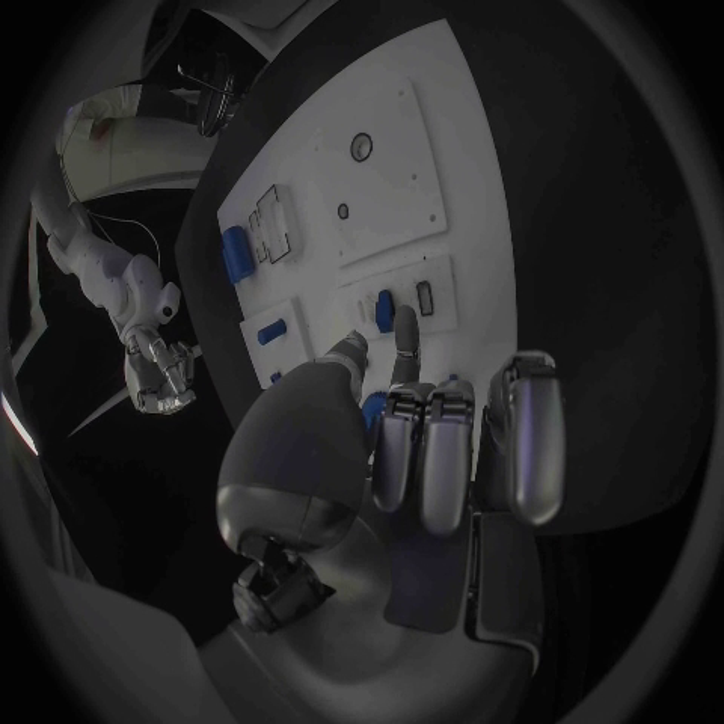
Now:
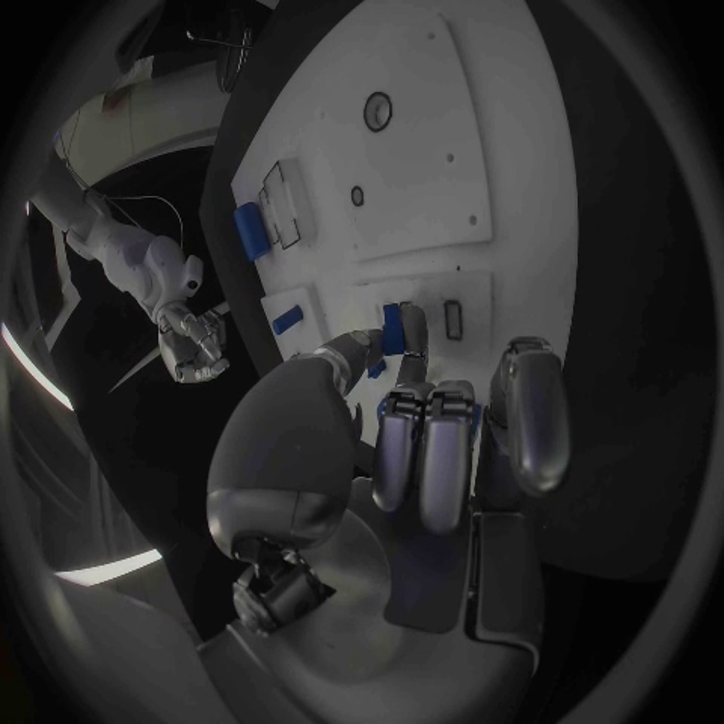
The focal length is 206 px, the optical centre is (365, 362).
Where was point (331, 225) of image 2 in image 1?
[317, 240]
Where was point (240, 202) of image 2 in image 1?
[224, 229]
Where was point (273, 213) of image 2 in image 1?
[263, 233]
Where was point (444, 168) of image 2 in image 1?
[410, 184]
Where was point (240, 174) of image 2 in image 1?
[227, 202]
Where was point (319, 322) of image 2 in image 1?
[302, 332]
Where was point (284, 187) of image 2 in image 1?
[276, 208]
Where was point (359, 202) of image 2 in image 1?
[345, 216]
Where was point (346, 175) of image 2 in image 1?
[333, 195]
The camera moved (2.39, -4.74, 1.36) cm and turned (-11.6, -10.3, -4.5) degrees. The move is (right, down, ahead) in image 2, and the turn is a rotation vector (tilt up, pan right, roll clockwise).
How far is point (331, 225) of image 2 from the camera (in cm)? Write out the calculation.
Same point in image 1: (317, 240)
Lens distortion: too large to triangulate
Estimated depth ≈ 16.7 cm
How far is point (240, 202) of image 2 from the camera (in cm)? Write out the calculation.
Same point in image 1: (224, 229)
Lens distortion: too large to triangulate
Estimated depth ≈ 23.9 cm
